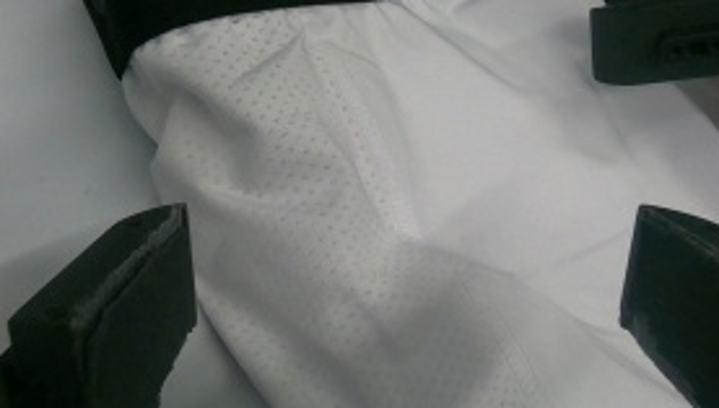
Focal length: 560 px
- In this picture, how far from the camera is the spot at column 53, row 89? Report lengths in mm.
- 126 millimeters
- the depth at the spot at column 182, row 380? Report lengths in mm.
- 107 millimeters
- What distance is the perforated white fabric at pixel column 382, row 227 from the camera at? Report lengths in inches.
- 4.6 inches
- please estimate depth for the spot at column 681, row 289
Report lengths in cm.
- 8.0 centimeters
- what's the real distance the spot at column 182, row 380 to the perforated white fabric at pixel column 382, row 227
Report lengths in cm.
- 4.9 centimeters
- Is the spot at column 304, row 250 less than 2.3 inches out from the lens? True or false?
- false
